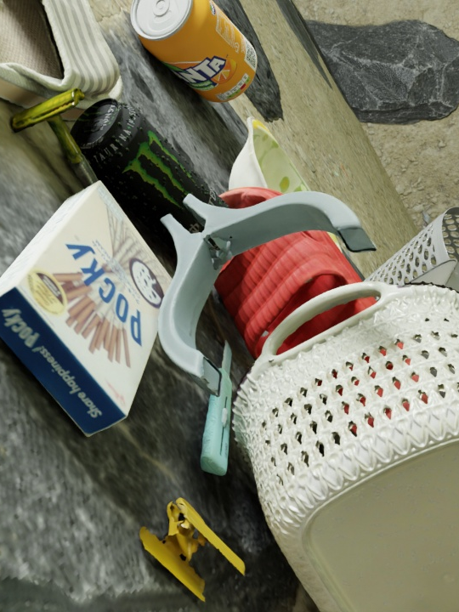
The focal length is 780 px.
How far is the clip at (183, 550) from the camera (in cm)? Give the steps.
Edge pixels: (175, 500), (244, 574)
Physical size across the view ≈ 5.1 cm
Size in the image = √((244 - 175)² + (574 - 500)²) = 101 px
Distance = focal length · physical size / size in the image = 780 · 5.1 / 101 = 39.4 cm
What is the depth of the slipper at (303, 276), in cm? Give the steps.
Edge pixels: (228, 190), (310, 339)
Physical size across the view ≈ 12.5 cm
Size in the image = √((310 - 228)² + (339 - 190)²) = 170 px
Distance = focal length · physical size / size in the image = 780 · 12.5 / 170 = 57.4 cm
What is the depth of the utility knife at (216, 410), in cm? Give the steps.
Edge pixels: (226, 343), (217, 475)
Physical size across the view ≈ 8.8 cm
Size in the image = √((226 - 217)² + (475 - 343)²) = 132 px
Distance = focal length · physical size / size in the image = 780 · 8.8 / 132 = 52.0 cm
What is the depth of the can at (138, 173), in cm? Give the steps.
Edge pixels: (86, 109), (201, 230)
Physical size across the view ≈ 11.6 cm
Size in the image = √((201 - 86)² + (230 - 109)²) = 167 px
Distance = focal length · physical size / size in the image = 780 · 11.6 / 167 = 54.2 cm
